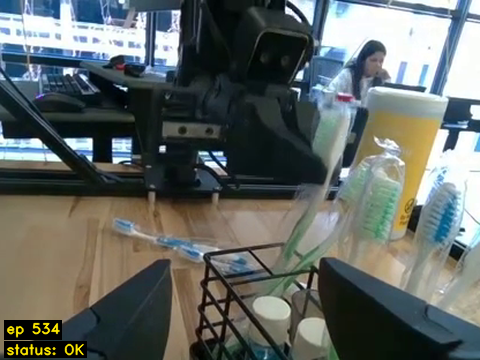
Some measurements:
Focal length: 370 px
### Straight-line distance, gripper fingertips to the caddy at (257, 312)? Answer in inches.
4.5 in.

